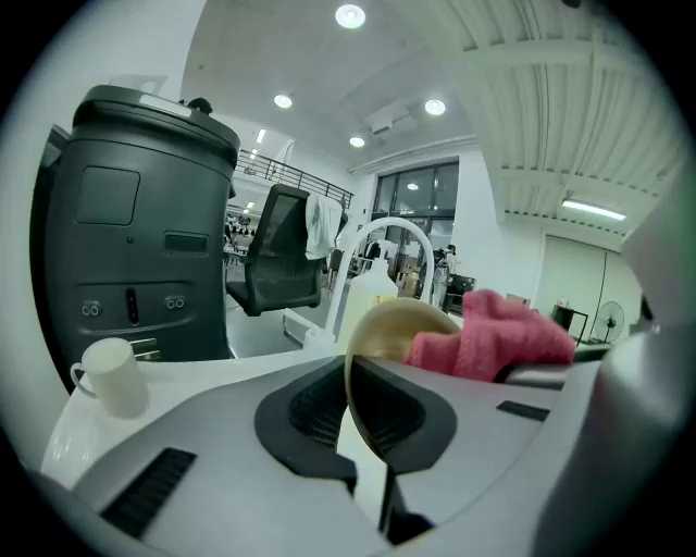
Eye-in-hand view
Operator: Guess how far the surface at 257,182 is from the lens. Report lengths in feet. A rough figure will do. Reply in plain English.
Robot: The range from the camera to the surface at 257,182 is 14ft.
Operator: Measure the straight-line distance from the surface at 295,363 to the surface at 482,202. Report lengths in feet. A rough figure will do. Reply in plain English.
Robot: The 3D distance between the surface at 295,363 and the surface at 482,202 comes to 17ft.
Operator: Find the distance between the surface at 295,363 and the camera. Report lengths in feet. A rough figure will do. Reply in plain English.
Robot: The range from the camera to the surface at 295,363 is 1ft.
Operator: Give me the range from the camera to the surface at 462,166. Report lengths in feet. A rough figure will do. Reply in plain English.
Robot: The surface at 462,166 appears at a camera distance of 12ft.
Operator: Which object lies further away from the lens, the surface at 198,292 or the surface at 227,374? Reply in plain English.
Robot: Of the pair the surface at 198,292 and the surface at 227,374, the one farther out is the surface at 198,292.
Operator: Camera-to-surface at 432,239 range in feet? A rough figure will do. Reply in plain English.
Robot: The surface at 432,239 has a depth from the camera of 16ft.
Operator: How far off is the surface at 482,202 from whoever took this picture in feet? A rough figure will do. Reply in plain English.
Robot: From where the picture was taken, the surface at 482,202 is about 11ft away.
